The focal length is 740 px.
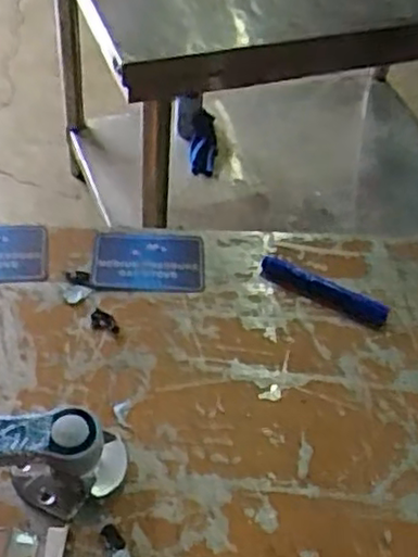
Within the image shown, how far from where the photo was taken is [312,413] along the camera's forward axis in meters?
0.635

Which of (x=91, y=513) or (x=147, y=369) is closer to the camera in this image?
(x=91, y=513)

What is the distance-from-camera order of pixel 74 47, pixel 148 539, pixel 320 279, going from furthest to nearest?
pixel 74 47, pixel 320 279, pixel 148 539

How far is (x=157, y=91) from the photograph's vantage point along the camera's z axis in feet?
3.354

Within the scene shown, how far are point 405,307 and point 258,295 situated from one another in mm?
143

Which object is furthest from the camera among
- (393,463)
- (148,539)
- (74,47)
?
(74,47)

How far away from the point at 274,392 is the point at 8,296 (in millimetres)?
270

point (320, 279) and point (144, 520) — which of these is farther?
point (320, 279)

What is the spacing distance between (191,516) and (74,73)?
136.6 centimetres

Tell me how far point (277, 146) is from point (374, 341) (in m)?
1.170

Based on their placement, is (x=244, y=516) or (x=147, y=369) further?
(x=147, y=369)

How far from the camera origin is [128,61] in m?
0.992

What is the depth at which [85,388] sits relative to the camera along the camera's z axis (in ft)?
2.101

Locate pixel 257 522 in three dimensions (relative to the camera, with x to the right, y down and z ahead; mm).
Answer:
(39, 194, 567)

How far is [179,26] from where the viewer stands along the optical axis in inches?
41.16

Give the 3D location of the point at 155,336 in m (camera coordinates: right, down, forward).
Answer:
(-0.049, 0.054, 0.681)

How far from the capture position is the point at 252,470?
597 mm

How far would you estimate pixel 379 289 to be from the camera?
733 millimetres

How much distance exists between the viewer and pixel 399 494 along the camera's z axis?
1.933 feet

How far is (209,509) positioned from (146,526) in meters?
0.052

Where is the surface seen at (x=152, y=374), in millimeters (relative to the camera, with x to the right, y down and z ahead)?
(-50, 86, 653)

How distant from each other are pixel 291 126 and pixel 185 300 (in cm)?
118.1

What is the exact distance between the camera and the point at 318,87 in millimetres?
2031
